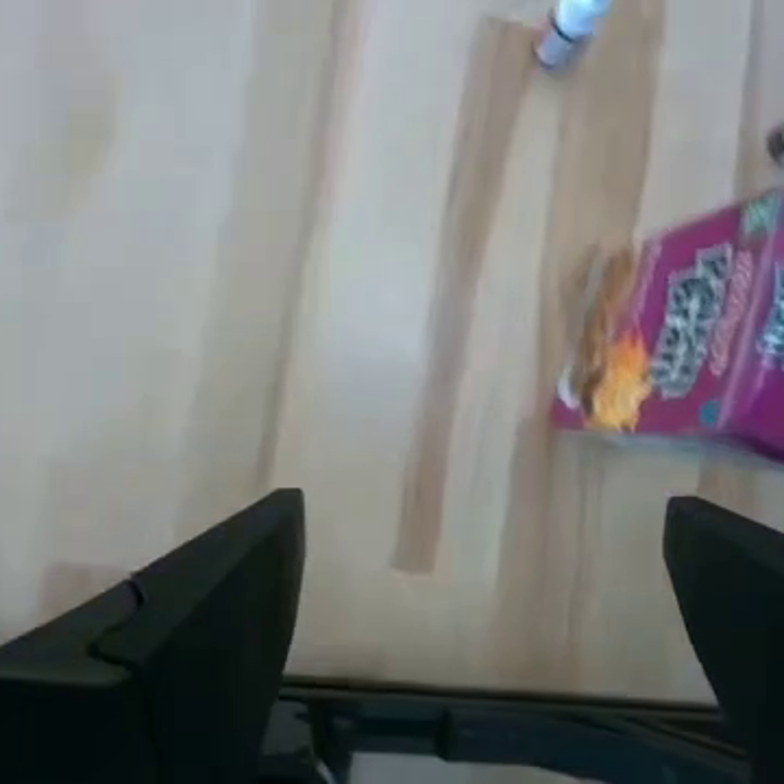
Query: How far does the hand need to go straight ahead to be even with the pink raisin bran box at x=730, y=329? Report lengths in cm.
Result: 8.7 cm
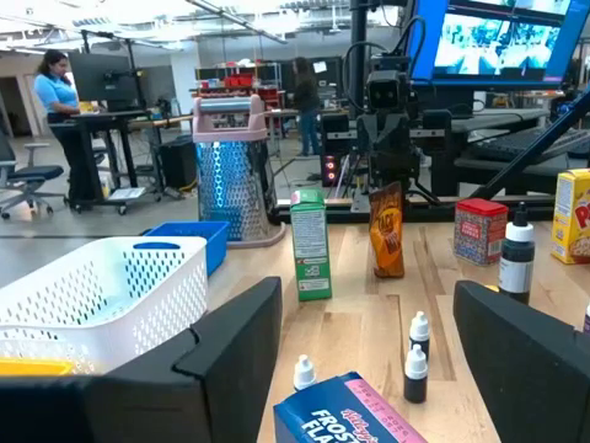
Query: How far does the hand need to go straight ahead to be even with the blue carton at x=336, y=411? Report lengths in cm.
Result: 2.9 cm
